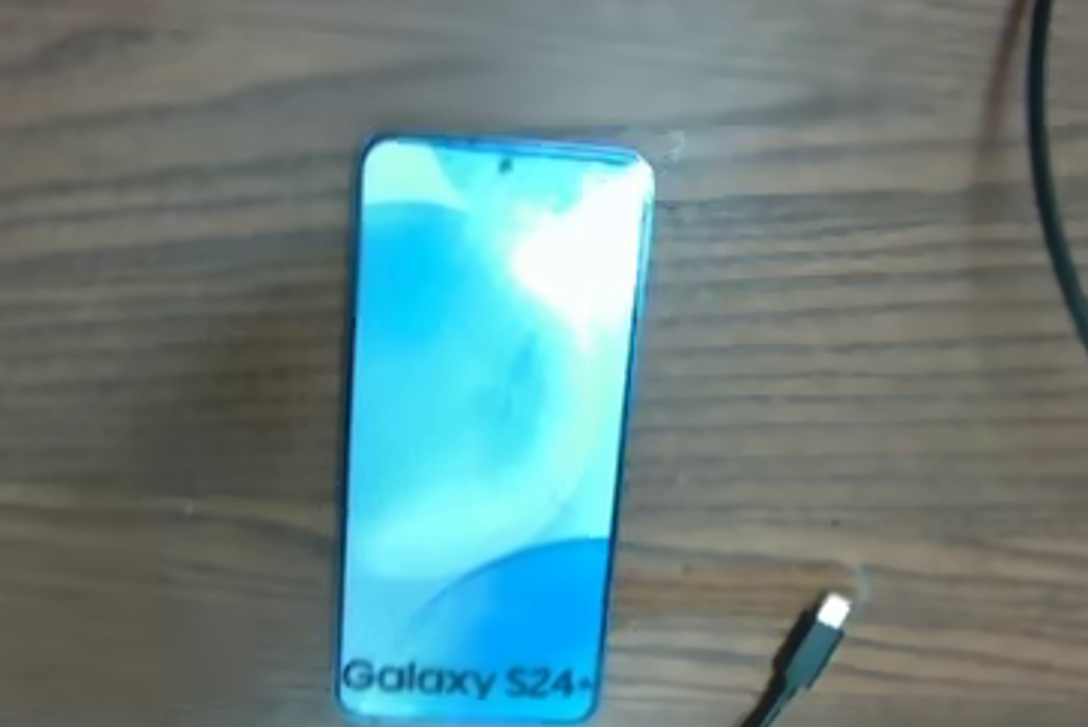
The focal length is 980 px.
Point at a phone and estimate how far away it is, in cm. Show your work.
Location: (503, 222)
Edges: (474, 722), (507, 142)
Span in pixels = sqrt((507 - 474)**2 + (722 - 142)**2) = 581 px
Actual span ~ 15.7 cm
Distance from the camera = focal length * actual span / span in pixels = 980 * 15.7 / 581 = 26.5 cm
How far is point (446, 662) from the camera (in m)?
0.27
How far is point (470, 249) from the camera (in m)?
0.25
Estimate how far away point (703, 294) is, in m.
0.27
